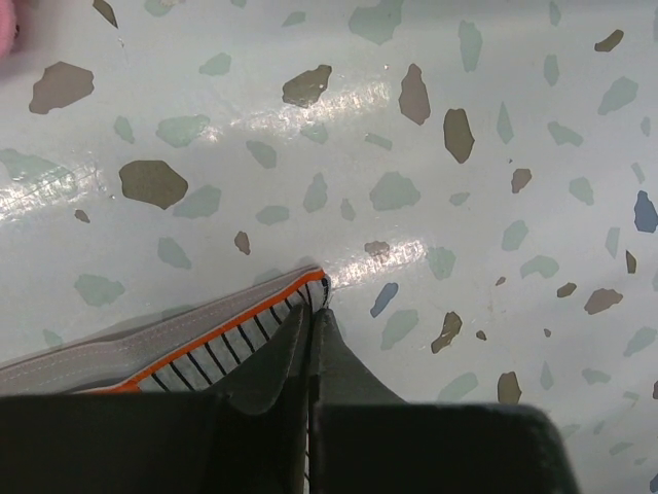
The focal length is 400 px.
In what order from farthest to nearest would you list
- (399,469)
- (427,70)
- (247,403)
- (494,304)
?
(494,304) > (427,70) > (247,403) > (399,469)

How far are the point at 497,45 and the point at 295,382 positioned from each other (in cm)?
14.4

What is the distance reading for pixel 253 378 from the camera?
0.271ft

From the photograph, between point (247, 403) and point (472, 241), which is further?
point (472, 241)

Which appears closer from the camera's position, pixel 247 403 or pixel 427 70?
pixel 247 403

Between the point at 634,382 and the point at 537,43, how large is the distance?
0.173 metres

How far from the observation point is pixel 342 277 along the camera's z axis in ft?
0.513

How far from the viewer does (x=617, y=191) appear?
0.582 feet

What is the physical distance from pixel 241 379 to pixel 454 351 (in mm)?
119

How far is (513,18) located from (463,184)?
0.065 m

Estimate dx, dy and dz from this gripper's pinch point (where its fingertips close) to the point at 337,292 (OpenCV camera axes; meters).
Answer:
(0.009, -0.008, 0.009)

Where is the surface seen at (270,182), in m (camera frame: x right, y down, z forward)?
(-0.023, -0.024, 0.143)

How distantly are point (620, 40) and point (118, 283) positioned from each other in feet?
0.711

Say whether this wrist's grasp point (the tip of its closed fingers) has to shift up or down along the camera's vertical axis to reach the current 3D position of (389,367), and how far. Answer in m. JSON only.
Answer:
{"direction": "down", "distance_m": 0.025}

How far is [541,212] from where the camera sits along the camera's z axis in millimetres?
171

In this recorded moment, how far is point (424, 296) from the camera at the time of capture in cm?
16.6

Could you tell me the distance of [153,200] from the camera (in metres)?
0.135

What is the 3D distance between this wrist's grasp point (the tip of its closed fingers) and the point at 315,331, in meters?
0.033

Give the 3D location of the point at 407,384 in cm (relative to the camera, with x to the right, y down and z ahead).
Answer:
(3.1, 5.8, 17.3)

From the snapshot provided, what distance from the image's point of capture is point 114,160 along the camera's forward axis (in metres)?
0.130

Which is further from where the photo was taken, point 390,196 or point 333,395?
point 390,196

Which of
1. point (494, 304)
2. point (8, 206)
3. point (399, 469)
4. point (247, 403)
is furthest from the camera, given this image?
point (494, 304)

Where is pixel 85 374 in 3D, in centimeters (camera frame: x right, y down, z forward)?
(-8.8, 4.3, 13.9)

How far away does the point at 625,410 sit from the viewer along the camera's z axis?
0.678 feet

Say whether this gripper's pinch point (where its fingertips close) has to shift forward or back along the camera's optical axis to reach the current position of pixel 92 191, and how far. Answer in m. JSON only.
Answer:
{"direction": "back", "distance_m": 0.018}

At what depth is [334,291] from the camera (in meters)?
0.157

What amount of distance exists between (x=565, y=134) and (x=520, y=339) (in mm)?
91
